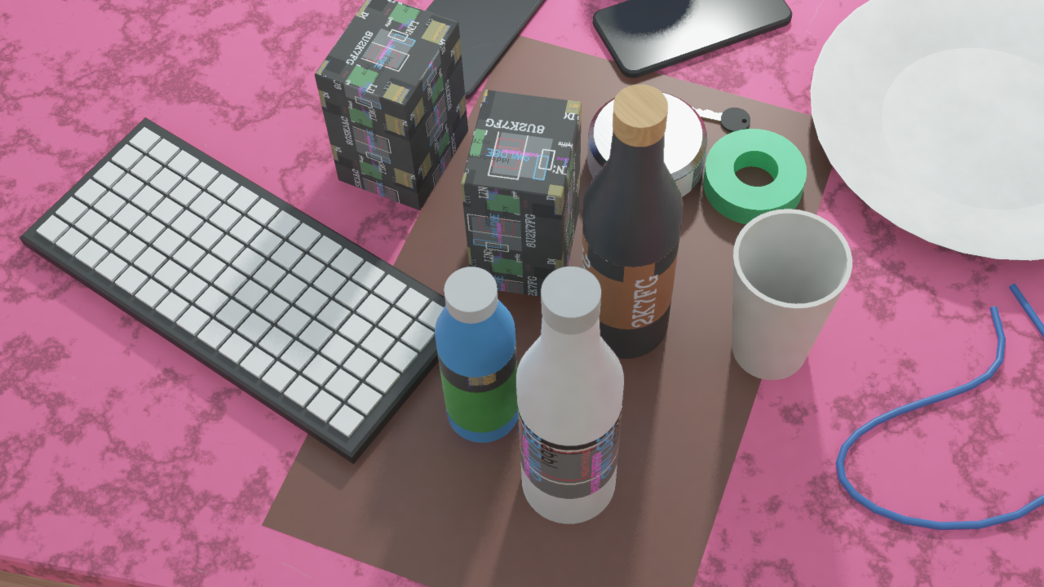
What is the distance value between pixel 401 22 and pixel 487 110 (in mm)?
99

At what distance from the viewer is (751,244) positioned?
87.8cm

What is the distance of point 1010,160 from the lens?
1.02 meters

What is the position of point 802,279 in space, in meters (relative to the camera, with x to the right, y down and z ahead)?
(0.182, -0.009, 0.910)

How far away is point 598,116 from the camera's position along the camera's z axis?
39.62 inches

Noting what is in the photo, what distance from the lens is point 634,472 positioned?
0.90 m

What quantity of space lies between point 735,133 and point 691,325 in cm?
15.6

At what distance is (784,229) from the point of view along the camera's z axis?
34.61 inches

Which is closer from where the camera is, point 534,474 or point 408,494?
point 534,474

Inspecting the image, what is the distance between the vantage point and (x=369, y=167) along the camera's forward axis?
3.250ft

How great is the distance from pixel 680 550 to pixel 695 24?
1.399ft

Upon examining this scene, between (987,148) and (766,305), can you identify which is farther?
(987,148)

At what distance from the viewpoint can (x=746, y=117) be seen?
1.04 meters

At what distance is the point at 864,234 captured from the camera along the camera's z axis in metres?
0.99

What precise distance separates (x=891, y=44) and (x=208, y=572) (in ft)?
2.07

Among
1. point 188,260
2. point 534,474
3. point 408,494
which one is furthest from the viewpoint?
point 188,260

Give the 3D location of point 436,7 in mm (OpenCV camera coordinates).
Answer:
(-67, -224, 1101)
